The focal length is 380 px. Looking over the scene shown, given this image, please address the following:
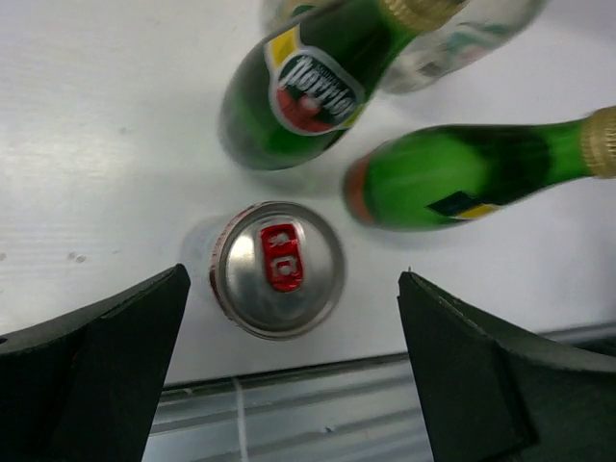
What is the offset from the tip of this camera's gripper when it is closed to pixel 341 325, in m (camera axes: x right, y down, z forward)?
(0.033, 0.055, 0.148)

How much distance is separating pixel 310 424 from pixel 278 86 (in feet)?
0.792

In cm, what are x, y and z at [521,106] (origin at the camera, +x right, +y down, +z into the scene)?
(22.1, -13.1, 38.4)

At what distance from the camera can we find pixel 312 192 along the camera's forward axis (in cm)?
28.9

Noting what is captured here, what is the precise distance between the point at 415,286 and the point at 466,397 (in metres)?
0.047

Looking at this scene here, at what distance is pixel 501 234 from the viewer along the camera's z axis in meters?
0.371

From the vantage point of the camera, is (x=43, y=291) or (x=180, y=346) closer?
(x=43, y=291)

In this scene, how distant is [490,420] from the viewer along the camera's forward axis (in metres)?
0.075

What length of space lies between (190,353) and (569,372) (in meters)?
0.237

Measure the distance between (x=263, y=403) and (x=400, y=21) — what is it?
249 mm

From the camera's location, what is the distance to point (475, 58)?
0.796ft

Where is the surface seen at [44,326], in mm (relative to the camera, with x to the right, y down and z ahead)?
(-62, 22, 88)

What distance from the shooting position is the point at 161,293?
124 millimetres

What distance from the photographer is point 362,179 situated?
265 mm

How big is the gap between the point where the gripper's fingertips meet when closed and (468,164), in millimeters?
111

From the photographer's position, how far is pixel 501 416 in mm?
71

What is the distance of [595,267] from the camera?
16.89 inches

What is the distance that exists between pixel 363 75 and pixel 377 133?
17.3 centimetres

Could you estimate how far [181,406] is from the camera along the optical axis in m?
0.245

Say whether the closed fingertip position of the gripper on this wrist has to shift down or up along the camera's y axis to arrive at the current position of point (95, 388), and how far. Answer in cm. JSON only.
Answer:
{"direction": "down", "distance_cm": 1.9}

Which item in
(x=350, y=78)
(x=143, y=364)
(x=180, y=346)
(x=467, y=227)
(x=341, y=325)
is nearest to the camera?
(x=143, y=364)

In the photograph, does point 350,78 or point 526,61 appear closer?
point 350,78

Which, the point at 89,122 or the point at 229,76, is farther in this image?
the point at 229,76

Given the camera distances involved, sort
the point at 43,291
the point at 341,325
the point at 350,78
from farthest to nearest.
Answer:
the point at 341,325
the point at 43,291
the point at 350,78

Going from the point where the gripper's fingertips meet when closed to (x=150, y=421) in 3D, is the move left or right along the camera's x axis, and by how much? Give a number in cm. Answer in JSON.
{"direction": "left", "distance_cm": 4.3}

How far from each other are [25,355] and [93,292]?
0.601 ft

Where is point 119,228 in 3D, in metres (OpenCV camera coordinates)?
(-0.117, -0.003, 0.236)
